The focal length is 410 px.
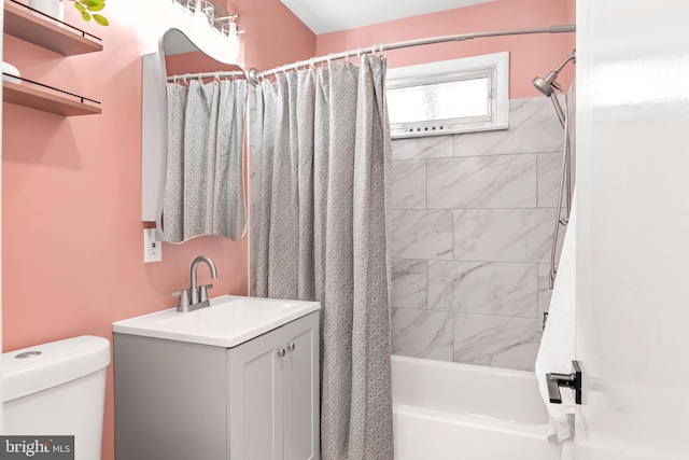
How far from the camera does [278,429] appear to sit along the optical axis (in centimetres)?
164

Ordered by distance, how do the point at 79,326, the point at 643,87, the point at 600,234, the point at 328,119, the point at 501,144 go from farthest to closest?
the point at 501,144
the point at 328,119
the point at 79,326
the point at 600,234
the point at 643,87

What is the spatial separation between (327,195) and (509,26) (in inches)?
65.0

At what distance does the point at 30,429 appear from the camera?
1056 mm

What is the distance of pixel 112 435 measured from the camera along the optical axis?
59.6 inches

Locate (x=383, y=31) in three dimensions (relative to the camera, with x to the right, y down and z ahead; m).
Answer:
(0.28, -1.40, 2.88)

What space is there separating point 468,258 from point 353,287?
0.98 meters

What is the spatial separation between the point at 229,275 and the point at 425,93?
175 centimetres

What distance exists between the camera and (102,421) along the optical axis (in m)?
1.31

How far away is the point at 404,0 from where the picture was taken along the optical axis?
2582 mm

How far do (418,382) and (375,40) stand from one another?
2.36 m

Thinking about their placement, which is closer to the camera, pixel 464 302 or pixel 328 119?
pixel 328 119

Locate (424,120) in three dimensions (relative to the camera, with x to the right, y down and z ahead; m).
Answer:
(0.54, -0.74, 2.77)

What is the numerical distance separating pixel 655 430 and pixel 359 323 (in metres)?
1.65

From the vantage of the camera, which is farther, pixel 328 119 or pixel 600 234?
pixel 328 119

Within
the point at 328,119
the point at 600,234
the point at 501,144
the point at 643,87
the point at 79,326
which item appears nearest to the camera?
the point at 643,87

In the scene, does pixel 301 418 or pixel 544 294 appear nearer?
pixel 301 418

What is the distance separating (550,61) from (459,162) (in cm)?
79

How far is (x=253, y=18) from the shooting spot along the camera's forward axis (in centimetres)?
235

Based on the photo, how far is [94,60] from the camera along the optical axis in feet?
4.76

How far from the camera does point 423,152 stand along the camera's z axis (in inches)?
108

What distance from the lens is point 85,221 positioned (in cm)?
143

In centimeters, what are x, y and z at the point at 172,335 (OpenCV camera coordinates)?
(-60, 37, 143)
